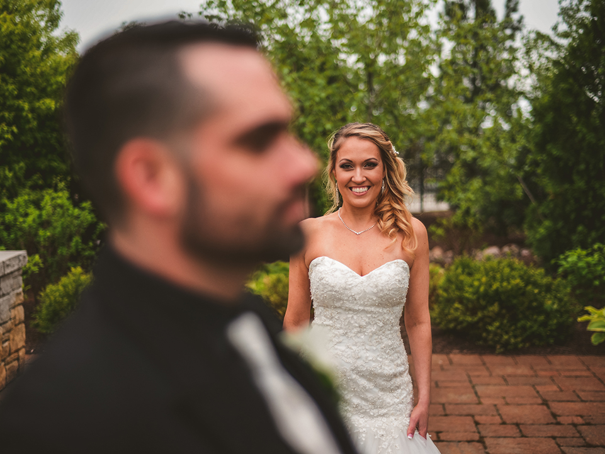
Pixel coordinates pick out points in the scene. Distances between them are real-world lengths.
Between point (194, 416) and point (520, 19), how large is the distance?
1660cm

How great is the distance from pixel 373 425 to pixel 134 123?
2165mm

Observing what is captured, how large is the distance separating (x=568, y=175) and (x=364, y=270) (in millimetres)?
5851

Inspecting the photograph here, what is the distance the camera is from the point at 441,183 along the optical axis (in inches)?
343

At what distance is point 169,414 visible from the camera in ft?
1.78

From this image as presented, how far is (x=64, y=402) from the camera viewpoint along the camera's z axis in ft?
1.67

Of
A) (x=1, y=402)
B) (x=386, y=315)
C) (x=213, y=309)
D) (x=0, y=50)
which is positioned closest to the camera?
(x=1, y=402)

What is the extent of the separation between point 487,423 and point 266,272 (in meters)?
3.20

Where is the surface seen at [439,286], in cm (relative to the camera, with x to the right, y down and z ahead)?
(170, 74, 648)

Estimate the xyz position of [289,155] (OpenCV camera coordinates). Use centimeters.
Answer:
(-2, -8, 61)

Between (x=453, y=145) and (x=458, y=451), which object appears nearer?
(x=458, y=451)

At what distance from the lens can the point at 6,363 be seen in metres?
4.46

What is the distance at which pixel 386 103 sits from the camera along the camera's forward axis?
7.93 metres

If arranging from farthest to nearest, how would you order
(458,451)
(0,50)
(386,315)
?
(0,50)
(458,451)
(386,315)

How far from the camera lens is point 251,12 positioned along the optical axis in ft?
23.3

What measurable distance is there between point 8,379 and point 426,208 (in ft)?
68.1

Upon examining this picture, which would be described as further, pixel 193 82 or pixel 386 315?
pixel 386 315

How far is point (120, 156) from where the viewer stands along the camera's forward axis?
1.92 ft

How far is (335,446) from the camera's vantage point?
69 cm

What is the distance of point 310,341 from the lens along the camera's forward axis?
0.93m

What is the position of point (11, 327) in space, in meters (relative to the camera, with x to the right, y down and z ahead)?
(-2.57, 0.88, 4.51)

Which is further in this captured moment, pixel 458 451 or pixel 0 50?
pixel 0 50

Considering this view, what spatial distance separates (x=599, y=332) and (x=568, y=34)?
13.0ft
